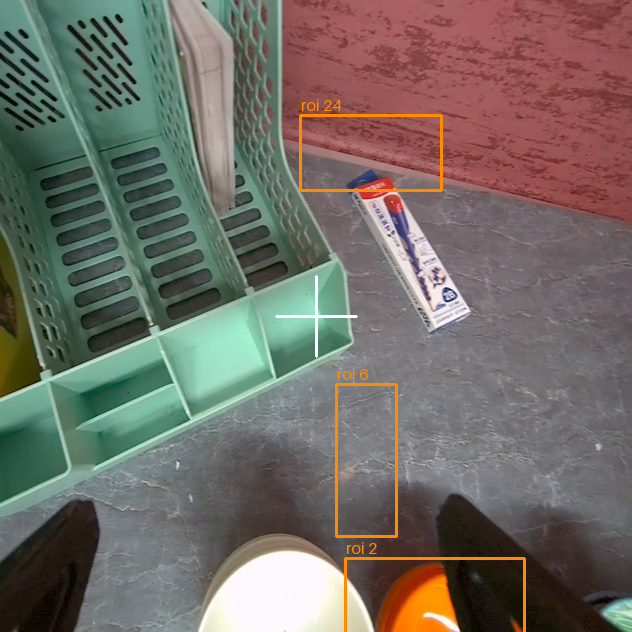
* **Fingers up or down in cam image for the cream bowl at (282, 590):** Down
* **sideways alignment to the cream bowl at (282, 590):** Right by 1.2 centimetres
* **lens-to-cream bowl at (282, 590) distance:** 25.9 centimetres
